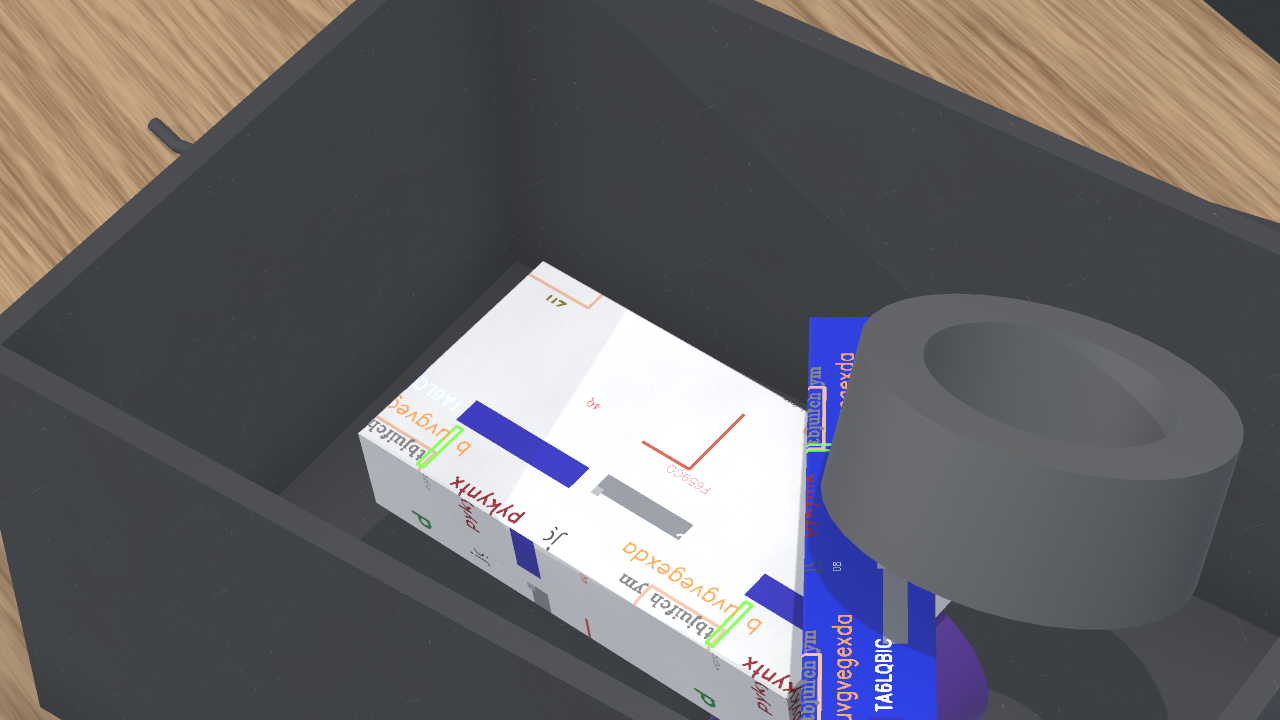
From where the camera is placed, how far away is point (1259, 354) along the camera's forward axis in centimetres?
112.8

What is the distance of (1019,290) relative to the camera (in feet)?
3.863

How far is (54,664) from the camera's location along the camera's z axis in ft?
3.858

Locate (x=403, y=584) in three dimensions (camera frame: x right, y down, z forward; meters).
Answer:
(-0.065, 0.062, 1.014)

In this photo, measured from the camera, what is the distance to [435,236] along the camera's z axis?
4.190 feet

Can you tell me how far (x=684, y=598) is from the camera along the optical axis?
1.091m

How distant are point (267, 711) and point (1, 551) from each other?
0.182 meters

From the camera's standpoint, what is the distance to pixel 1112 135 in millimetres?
1380

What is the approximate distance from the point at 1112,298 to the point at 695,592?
170 millimetres

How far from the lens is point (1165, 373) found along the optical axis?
1.074m

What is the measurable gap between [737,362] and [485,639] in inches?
12.29

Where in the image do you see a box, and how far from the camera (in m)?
[615, 489], 1.121 m

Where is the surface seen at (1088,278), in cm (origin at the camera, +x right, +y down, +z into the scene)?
(14.1, -2.6, 115.4)

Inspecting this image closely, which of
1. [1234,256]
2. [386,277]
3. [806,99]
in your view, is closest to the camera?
[1234,256]

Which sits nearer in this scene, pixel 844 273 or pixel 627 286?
pixel 844 273

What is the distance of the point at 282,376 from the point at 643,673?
6.19 inches

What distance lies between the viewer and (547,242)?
1.317 meters

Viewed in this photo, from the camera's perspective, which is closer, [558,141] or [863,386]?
[863,386]
